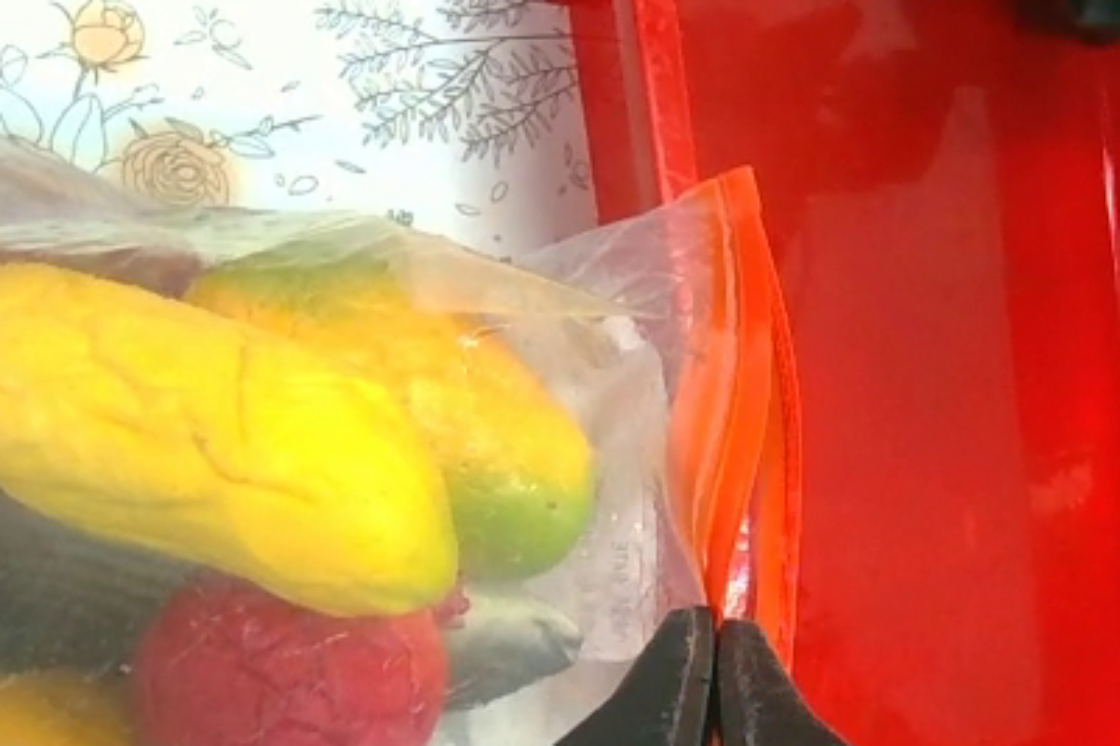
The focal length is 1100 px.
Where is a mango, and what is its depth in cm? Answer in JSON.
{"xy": [160, 426], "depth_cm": 19.9}
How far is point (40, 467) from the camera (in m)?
0.20
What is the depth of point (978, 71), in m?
0.44
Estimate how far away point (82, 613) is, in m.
0.23
